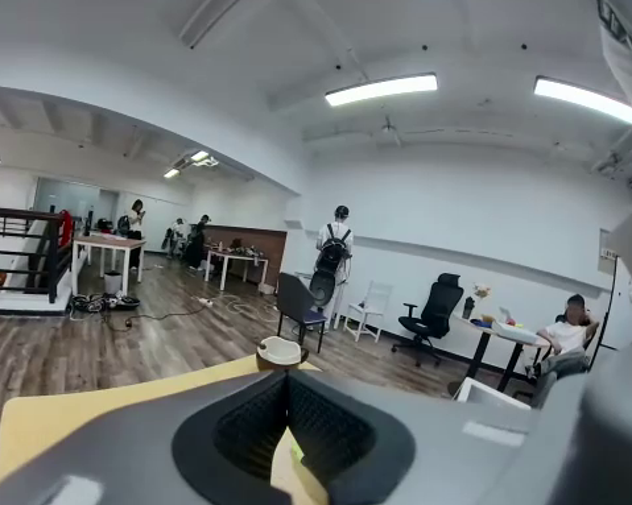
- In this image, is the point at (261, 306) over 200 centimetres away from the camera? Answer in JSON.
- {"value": true}
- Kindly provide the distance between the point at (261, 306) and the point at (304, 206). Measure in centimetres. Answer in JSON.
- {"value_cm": 227}
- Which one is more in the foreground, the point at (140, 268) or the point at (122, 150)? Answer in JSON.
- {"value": "point at (140, 268)"}
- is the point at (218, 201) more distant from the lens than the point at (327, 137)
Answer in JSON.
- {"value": true}
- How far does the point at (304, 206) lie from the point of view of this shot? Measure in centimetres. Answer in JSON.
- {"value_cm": 427}
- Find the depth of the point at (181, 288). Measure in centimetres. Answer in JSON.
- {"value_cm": 331}
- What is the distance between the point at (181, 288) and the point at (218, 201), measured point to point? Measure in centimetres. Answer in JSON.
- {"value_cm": 364}
